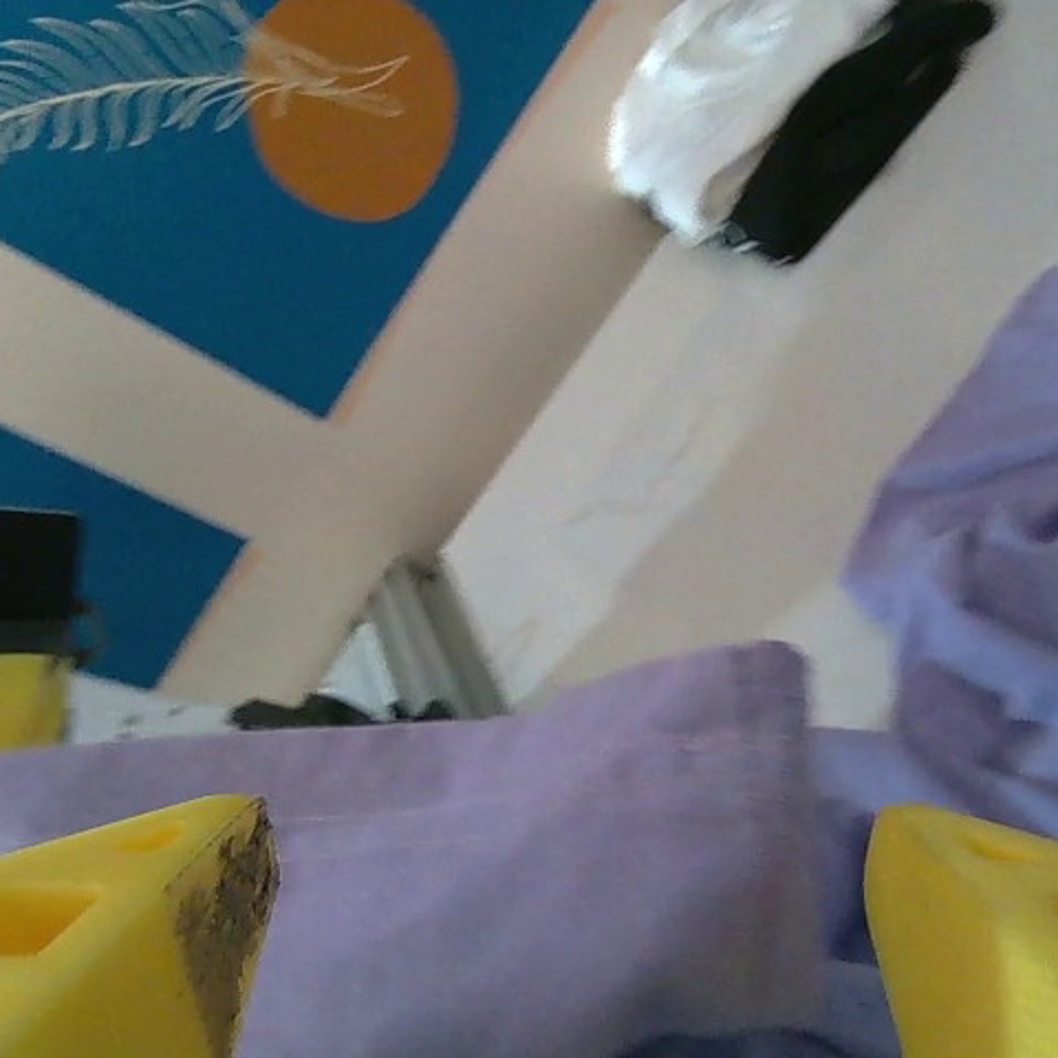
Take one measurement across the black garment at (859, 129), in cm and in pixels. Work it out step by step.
Real span ~ 6.2 cm
Endpoints: (810, 89), (892, 156)
Span in the image = sqrt((892 - 810)**2 + (156 - 89)**2) = 106 px
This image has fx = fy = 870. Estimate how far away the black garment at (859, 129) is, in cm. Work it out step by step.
Depth = focal length * real span / span in the image = 870 * 6.2 / 106 = 50.9 cm
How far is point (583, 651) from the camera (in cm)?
53.0
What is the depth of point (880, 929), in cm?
9.2
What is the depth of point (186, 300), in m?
0.661
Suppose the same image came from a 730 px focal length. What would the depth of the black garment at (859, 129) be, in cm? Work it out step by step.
Depth = focal length * real span / span in the image = 730 * 6.2 / 106 = 42.7 cm
